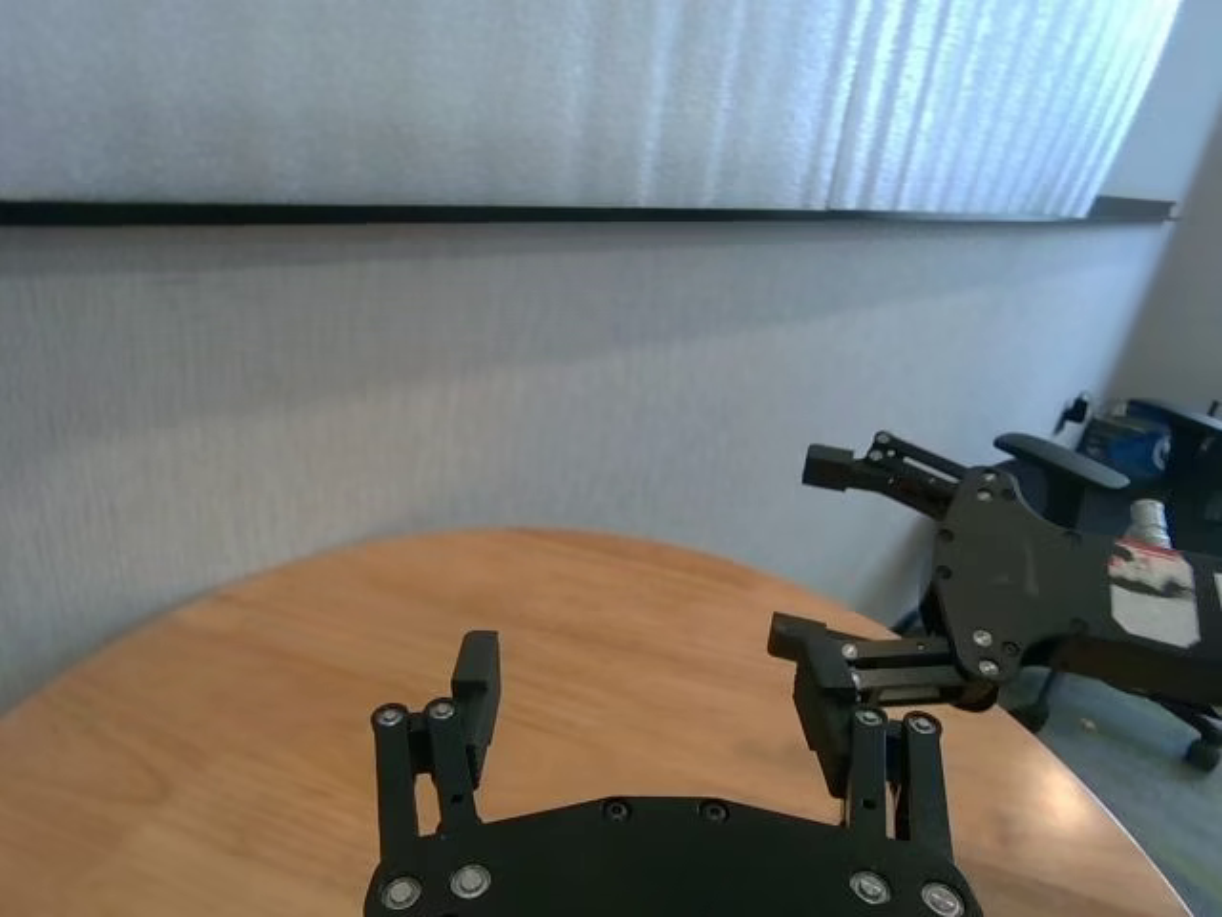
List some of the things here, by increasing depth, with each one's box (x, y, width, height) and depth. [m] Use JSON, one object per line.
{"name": "white window blind", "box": [0, 0, 1178, 216], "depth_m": 1.111}
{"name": "black office chair", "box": [995, 401, 227, 371], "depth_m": 1.358}

